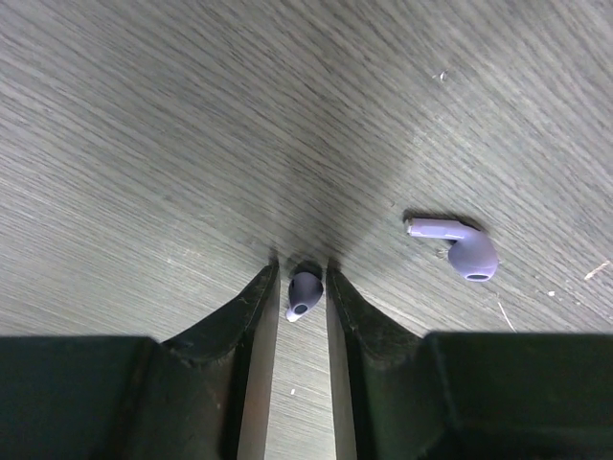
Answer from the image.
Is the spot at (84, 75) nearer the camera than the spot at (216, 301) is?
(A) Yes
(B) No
(A) Yes
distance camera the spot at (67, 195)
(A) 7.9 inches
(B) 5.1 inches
(B) 5.1 inches
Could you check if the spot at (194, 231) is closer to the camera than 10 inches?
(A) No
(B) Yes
(B) Yes
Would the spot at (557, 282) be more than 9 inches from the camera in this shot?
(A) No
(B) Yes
(A) No
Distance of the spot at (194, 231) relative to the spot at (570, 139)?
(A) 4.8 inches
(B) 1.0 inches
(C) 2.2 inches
(A) 4.8 inches
